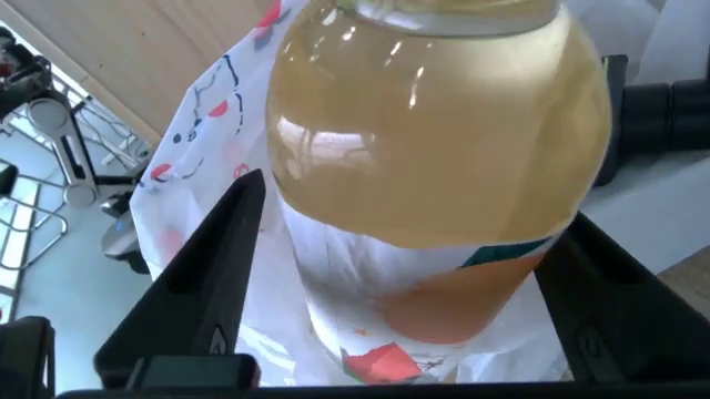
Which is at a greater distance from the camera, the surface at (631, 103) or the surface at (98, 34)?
the surface at (98, 34)
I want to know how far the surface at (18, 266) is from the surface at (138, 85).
247.9 centimetres
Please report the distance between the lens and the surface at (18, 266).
216.6 centimetres
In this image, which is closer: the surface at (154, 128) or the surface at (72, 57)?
the surface at (72, 57)
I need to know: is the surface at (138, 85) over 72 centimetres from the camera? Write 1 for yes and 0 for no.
0
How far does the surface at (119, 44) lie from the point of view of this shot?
45.8 centimetres
